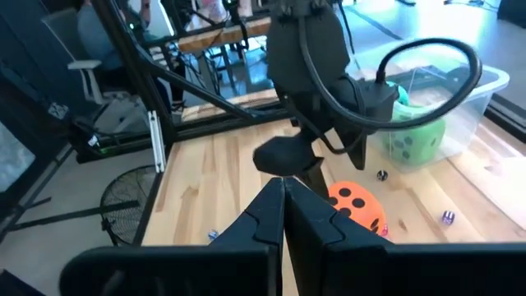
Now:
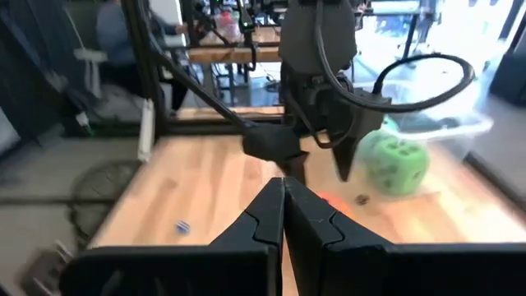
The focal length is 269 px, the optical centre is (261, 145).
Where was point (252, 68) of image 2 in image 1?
[245, 46]
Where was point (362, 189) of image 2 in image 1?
[382, 164]
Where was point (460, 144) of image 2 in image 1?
[477, 103]
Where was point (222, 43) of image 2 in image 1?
[209, 25]
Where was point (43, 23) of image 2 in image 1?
[28, 40]
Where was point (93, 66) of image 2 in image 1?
[88, 74]
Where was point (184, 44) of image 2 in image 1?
[171, 33]
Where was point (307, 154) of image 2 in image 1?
[322, 159]
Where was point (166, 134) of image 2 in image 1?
[176, 140]
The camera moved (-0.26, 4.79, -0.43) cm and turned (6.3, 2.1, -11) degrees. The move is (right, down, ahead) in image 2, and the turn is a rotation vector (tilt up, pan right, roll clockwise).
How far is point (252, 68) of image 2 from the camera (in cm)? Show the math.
Match in image 1: (245, 46)
Lens distortion: small
Corrected for the turn = (245, 46) rotated by (-6.3, -2.1, 11) degrees = (252, 76)
Shift in y = 76 - 68 = 8 px, too small to triangulate
Depth ≈ 165.3 cm
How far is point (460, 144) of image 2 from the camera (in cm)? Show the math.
Match in image 1: (477, 103)
Lens distortion: small
Corrected for the turn = (477, 103) rotated by (-6.3, -2.1, 11) degrees = (462, 173)
Shift in y = 173 - 144 = 29 px
Pixels from centre = 173 - 145 = 28 px
Depth = (focal length * move down - pixels from centre * move ahead) / shift = (269 * 4.79 - 28 * (-0.43)) / 29 = (1288.51 - (-12.04)) / 29 = 1300.55 / 29 = 44.8 cm
